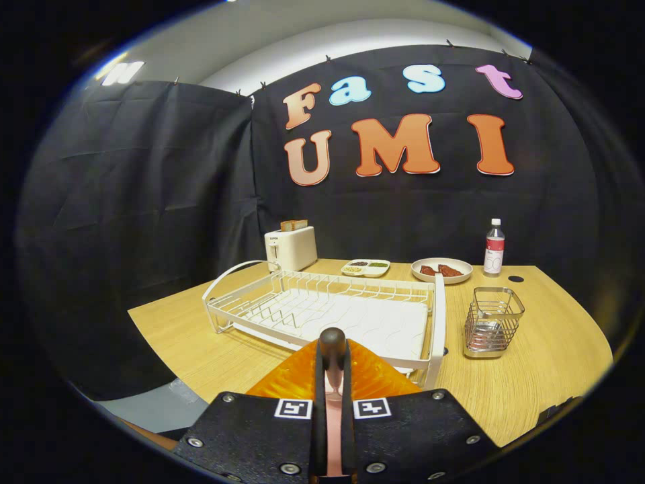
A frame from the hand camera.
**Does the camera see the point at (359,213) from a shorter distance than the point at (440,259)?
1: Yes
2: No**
2

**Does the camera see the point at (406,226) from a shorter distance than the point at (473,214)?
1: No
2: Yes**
1

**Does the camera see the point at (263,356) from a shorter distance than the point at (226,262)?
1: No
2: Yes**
2

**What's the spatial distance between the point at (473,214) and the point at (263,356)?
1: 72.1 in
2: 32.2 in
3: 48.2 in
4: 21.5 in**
2

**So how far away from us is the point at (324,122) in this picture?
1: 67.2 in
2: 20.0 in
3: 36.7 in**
3

